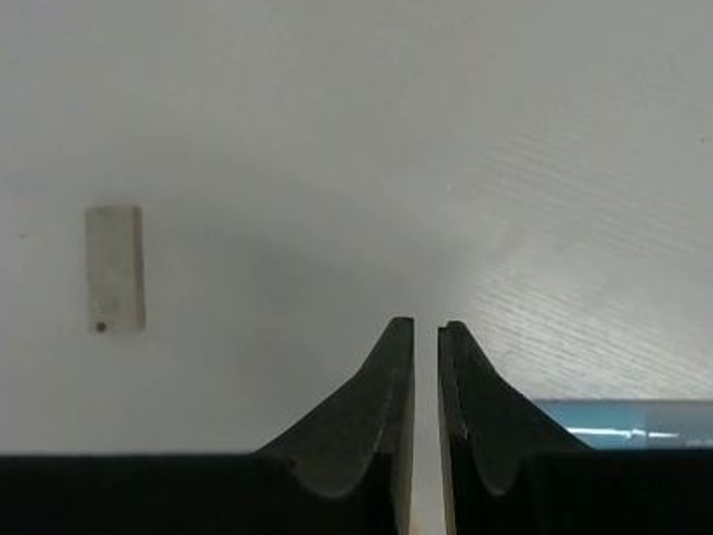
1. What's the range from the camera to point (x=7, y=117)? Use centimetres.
32.0 centimetres.
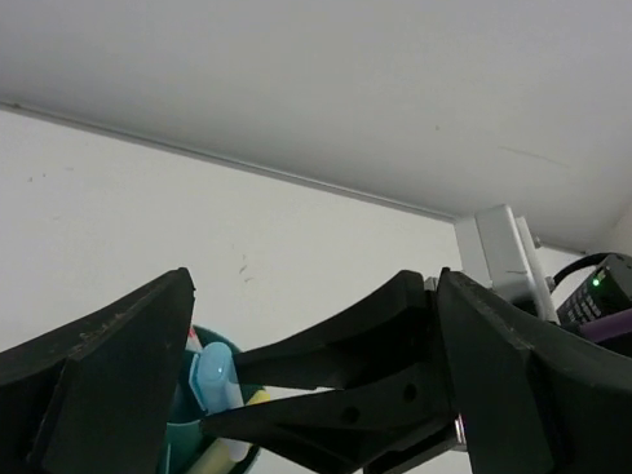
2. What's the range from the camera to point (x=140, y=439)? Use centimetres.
11.4 centimetres.
